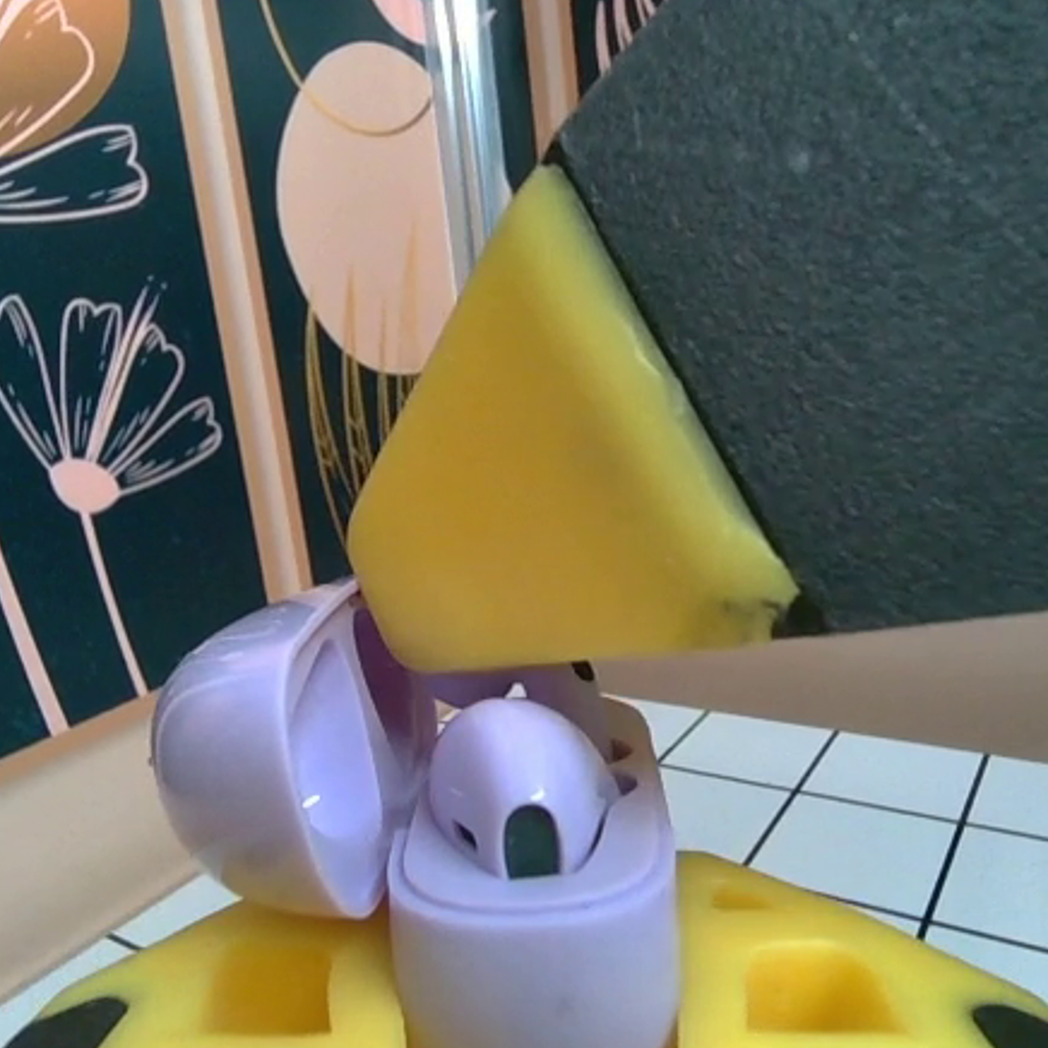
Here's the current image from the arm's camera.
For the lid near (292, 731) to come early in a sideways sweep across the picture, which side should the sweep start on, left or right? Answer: Left.
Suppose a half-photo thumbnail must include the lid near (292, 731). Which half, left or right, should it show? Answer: Left.
